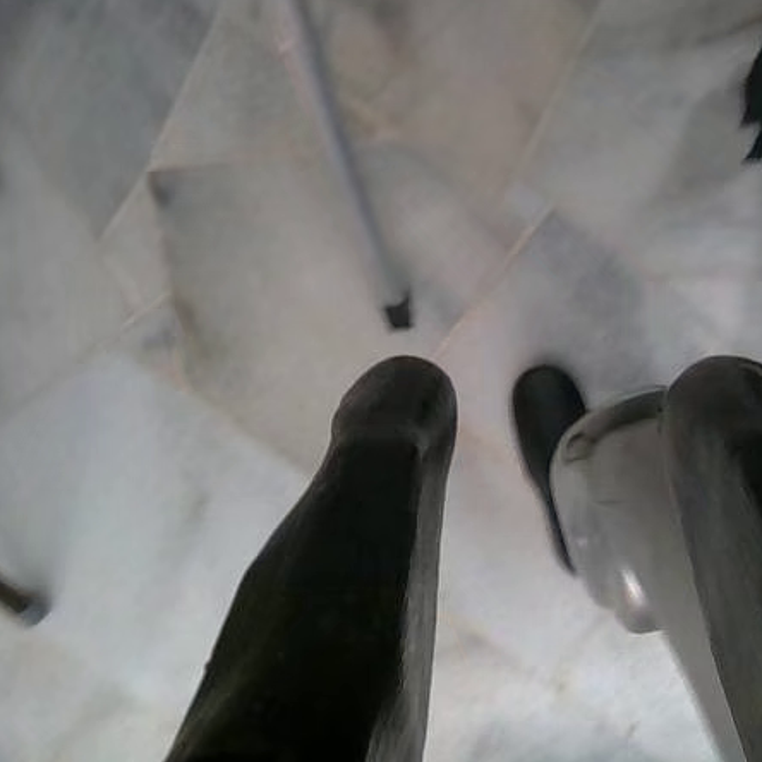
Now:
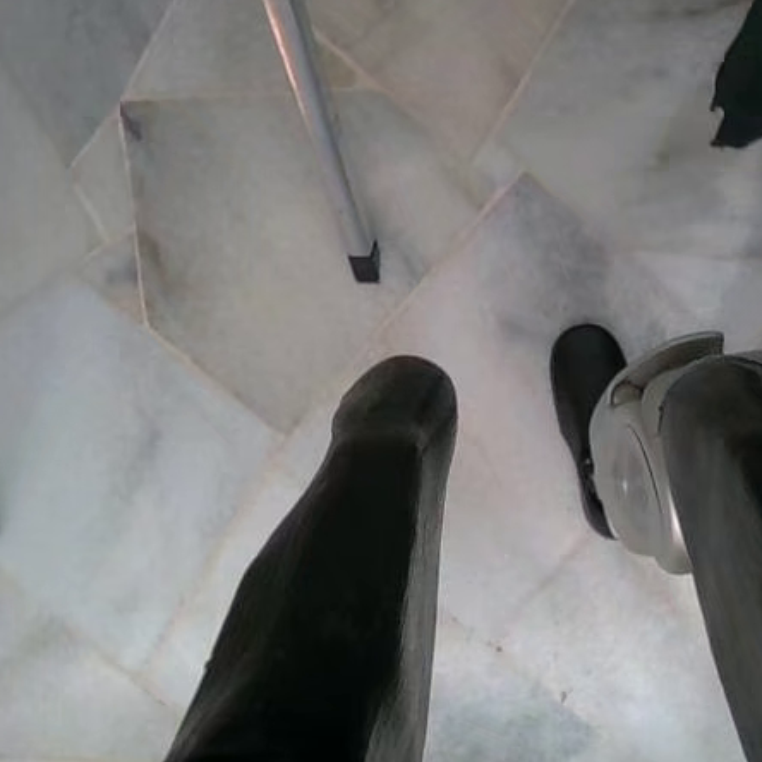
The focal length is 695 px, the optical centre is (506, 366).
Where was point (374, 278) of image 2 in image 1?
[409, 325]
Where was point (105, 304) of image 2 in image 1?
[143, 371]
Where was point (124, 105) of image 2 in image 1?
[150, 175]
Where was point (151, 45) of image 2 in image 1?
[173, 113]
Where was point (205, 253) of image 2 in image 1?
[239, 313]
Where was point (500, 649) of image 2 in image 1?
[562, 687]
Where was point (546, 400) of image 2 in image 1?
hidden
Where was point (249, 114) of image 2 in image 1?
[274, 173]
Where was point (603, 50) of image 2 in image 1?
[620, 84]
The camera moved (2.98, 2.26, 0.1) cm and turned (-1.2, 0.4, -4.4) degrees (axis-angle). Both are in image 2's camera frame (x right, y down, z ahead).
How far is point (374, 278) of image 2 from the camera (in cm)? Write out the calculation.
In image 1: (409, 325)
Lens distortion: small
Corrected for the turn = (409, 325) rotated by (1.2, -0.4, 4.4) degrees = (408, 303)
Disparity in x = 408 - 374 = 34 px
Pixels from centre = 408 - 506 = -98 px
Depth = (focal length * move right - pixels from centre * move ahead) / disparity = (695 * 2.98 - (-98) * 0.1) / 34 = (2071.1 - (-9.8)) / 34 = 2080.9 / 34 = 61.2 cm
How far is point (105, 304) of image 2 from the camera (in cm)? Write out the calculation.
In image 1: (143, 371)
Lens distortion: small
Corrected for the turn = (143, 371) rotated by (1.2, -0.4, 4.4) degrees = (138, 328)
Disparity in x = 138 - 105 = 33 px
Pixels from centre = 138 - 506 = -368 px
Depth = (focal length * move right - pixels from centre * move ahead) / disparity = (695 * 2.98 - (-368) * 0.1) / 33 = (2071.1 - (-36.8)) / 33 = 2107.9 / 33 = 63.9 cm
